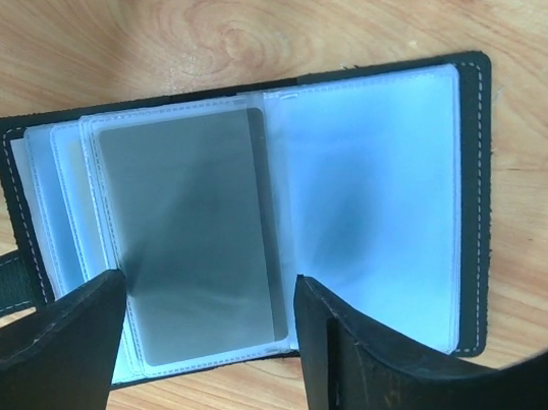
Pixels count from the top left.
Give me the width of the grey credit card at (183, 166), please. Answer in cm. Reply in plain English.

To grasp the grey credit card at (183, 166), the gripper must open about 5.4cm.

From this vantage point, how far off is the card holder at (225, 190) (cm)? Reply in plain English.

The card holder at (225, 190) has a depth from the camera of 14.4cm.

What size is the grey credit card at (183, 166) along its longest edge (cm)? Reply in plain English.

Based on the photo, the length of the grey credit card at (183, 166) is estimated at 8.3cm.

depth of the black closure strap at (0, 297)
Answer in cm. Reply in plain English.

The depth of the black closure strap at (0, 297) is 14.0cm.

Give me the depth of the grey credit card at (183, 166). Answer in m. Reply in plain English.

The distance between the lens and the grey credit card at (183, 166) is 0.140m.

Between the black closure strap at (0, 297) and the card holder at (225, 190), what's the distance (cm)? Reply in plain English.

distance from the black closure strap at (0, 297) to the card holder at (225, 190) is roughly 8.1cm

